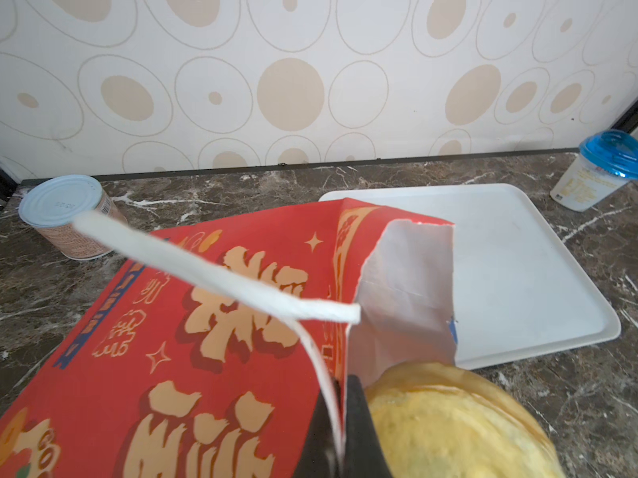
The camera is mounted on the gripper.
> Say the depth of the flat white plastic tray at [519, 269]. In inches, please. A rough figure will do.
15in
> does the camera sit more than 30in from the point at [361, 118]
No
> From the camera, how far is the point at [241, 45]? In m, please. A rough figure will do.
0.37m
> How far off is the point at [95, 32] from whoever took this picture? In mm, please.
333mm
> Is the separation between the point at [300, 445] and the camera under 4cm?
No
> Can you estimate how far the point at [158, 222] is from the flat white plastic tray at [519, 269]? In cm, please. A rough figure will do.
52cm
